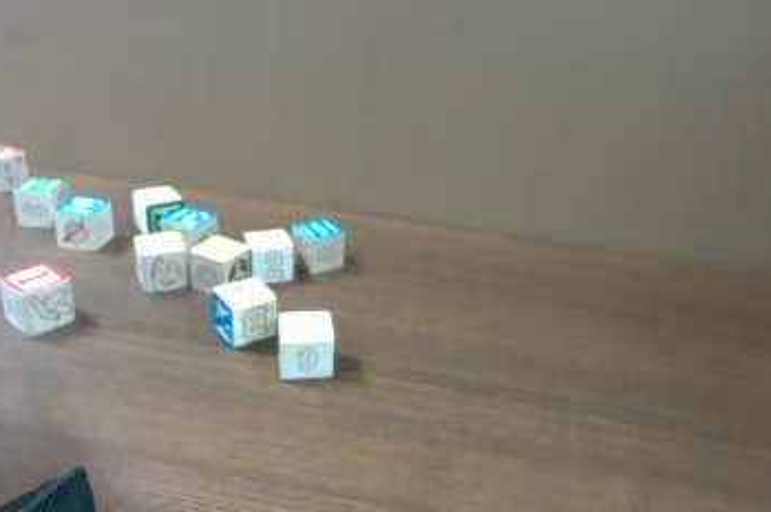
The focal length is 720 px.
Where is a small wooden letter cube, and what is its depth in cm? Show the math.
Pixel: (222, 254)
Edges: (191, 264), (248, 264)
Size in the image = 248 - 191 = 57 px
Physical size ≈ 3.8 cm
Depth = focal length * physical size / size in the image = 720 * 3.8 / 57 = 48.0 cm
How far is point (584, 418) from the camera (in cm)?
41.2
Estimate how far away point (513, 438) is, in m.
0.390
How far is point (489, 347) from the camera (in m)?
0.467
